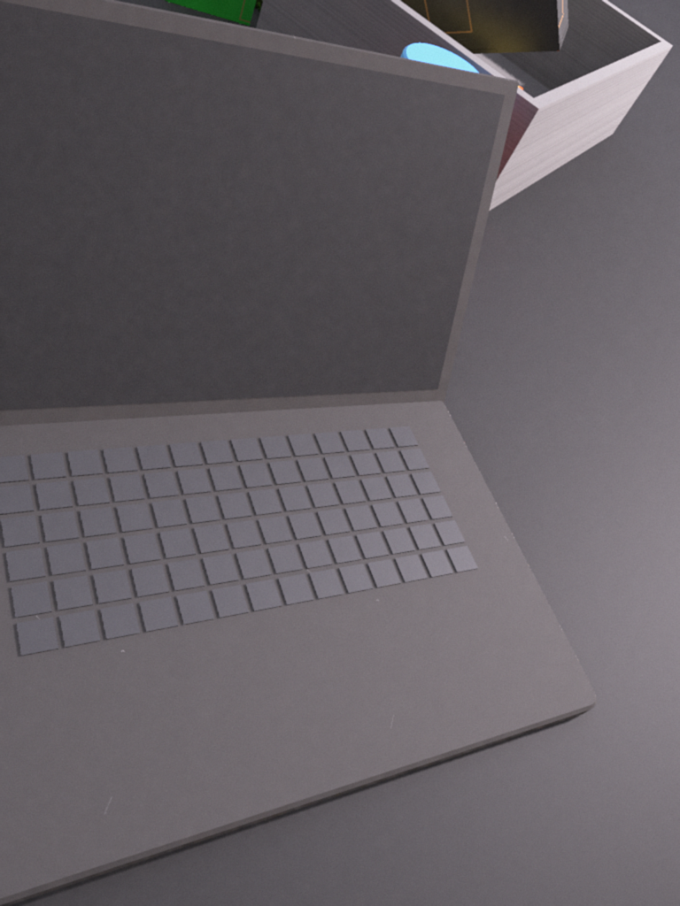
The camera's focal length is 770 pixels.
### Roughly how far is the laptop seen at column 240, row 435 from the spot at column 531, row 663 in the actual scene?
219 millimeters

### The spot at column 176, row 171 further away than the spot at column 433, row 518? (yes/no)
no

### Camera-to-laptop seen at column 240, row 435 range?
475 millimeters

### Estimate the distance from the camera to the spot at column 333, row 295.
479 millimeters

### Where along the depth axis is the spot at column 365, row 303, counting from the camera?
492 millimeters

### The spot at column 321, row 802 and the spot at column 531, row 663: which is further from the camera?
the spot at column 531, row 663

